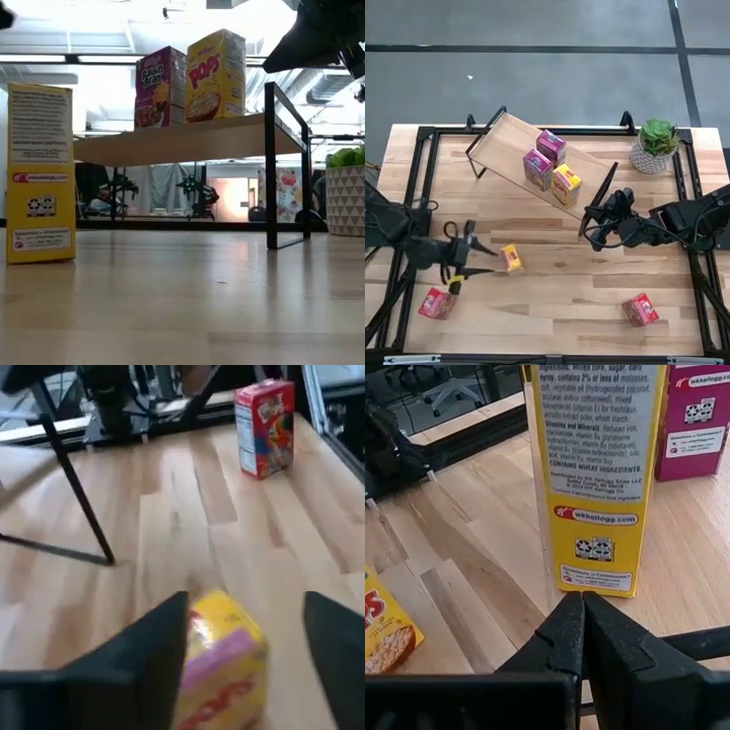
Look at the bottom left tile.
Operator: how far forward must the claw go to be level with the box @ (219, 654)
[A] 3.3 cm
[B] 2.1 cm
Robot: A
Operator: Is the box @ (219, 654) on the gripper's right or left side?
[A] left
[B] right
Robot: A
